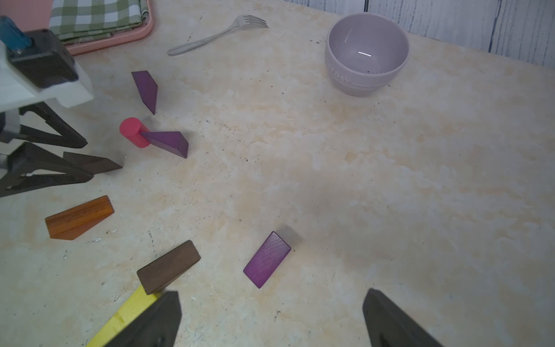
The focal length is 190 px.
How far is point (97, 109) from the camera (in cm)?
32.1
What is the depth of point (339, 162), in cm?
28.3
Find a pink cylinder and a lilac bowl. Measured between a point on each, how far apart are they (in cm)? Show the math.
Pink cylinder: pixel (131, 127), depth: about 27.3 cm
Lilac bowl: pixel (367, 45), depth: about 30.0 cm
Gap in the image plane: about 36.6 cm
Depth gap = 30.0 - 27.3 = 2.7 cm
Distance = sqrt(gap in the image plane^2 + depth gap^2) = sqrt(36.6^2 + 2.7^2) = 36.7 cm
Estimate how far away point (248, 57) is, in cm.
35.0
